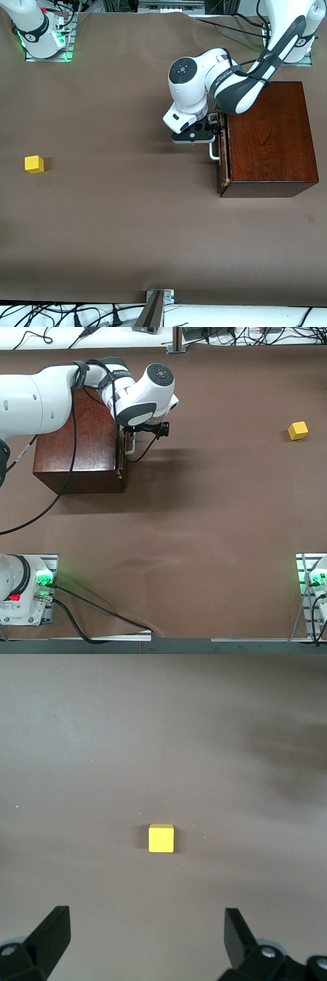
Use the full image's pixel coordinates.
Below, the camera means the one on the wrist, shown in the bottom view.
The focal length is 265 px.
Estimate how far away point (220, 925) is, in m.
0.607
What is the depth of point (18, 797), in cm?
56.8
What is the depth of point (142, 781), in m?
0.560
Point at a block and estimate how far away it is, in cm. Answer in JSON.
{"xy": [161, 838], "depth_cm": 52.6}
